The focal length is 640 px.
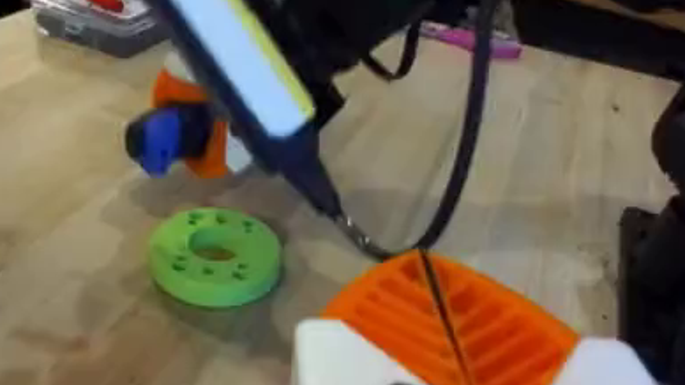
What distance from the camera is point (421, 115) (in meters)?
0.705

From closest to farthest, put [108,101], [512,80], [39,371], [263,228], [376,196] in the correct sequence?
1. [39,371]
2. [263,228]
3. [376,196]
4. [108,101]
5. [512,80]

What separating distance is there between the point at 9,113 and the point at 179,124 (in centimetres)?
24.1

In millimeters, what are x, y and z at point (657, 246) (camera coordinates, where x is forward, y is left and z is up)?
(459, -210, -37)

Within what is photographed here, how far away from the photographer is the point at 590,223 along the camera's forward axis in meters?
0.572

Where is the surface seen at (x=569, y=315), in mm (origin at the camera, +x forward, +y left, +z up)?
(462, -156, -86)

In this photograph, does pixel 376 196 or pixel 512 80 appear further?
pixel 512 80

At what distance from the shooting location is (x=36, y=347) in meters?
0.347

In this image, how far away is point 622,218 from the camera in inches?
22.49

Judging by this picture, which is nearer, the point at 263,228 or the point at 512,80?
the point at 263,228

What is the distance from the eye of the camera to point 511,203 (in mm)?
576

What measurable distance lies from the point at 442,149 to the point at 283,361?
33.1 cm

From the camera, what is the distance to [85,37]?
28.18 inches

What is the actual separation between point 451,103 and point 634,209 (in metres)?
0.236

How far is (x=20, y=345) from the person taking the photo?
346 millimetres

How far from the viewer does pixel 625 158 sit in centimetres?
69.2

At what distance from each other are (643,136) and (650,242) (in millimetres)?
308

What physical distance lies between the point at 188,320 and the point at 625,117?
1.954 ft

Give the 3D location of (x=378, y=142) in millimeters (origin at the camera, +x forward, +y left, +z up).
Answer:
(637, -34, 48)

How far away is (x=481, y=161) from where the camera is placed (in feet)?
2.085

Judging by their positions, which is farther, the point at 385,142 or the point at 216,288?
the point at 385,142

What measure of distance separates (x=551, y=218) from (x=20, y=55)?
1.830ft

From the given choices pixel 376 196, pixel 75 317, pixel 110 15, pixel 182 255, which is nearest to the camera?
pixel 75 317
